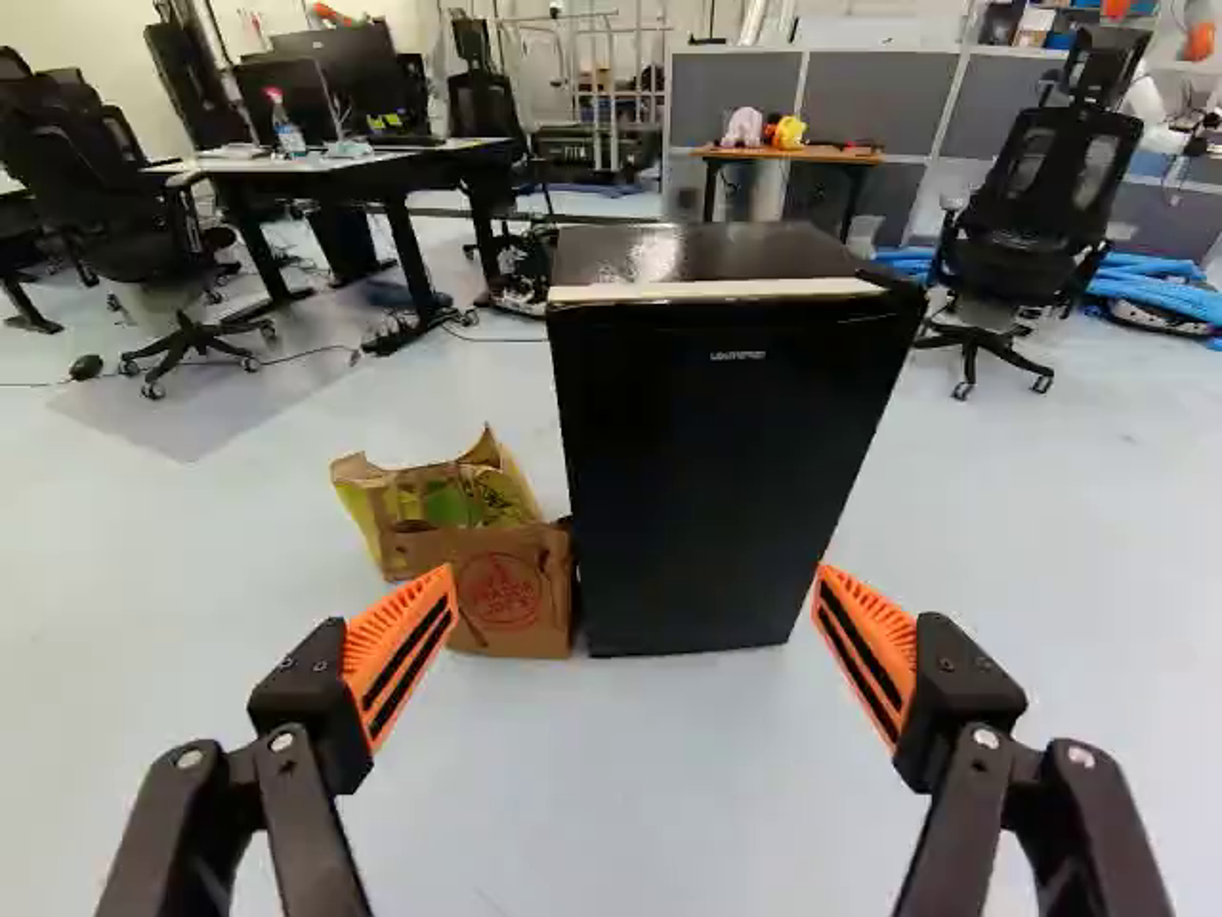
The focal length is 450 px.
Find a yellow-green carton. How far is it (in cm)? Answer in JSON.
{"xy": [434, 501], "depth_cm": 112.6}
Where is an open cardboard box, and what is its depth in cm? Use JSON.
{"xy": [512, 581], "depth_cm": 93.5}
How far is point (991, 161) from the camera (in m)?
2.576
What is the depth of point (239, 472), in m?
1.489
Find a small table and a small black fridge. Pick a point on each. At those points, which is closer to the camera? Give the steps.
Small table: at (795, 153), depth ≈ 244.7 cm
Small black fridge: at (736, 459), depth ≈ 65.5 cm
Compare the depths: 65.5 < 244.7
Closer: small black fridge
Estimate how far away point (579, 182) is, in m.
5.596
